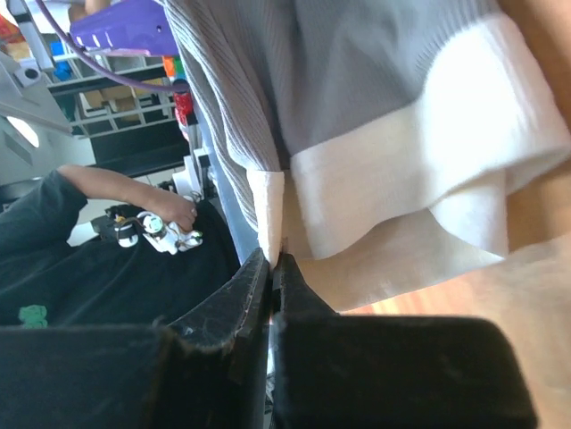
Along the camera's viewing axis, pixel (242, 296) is 9.7 cm out.
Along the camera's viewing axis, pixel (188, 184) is 115.9 cm out.
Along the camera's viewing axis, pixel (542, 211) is 10.1 cm out.
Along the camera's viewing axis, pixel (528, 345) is 11.9 cm out.
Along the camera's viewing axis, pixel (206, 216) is 105.4 cm out.
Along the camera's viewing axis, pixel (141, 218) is 95.5 cm out.
